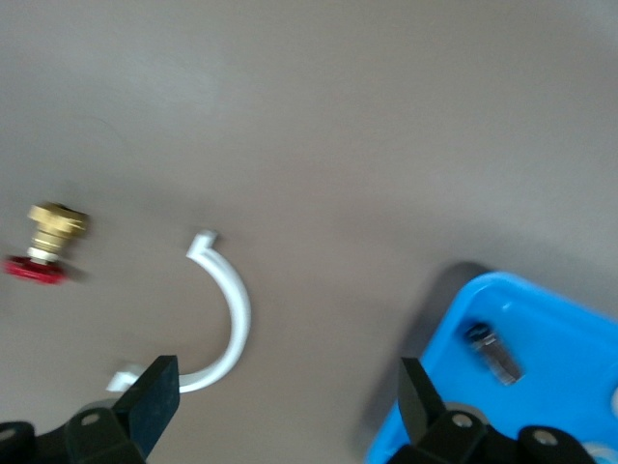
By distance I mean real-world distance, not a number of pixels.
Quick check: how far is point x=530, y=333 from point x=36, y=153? approx. 53.2 cm
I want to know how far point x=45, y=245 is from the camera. approx. 35.4 cm
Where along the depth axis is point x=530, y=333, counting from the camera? approx. 38.8 cm
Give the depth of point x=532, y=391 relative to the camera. approx. 40.2 cm
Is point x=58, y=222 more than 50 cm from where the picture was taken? no
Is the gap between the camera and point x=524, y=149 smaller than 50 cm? yes
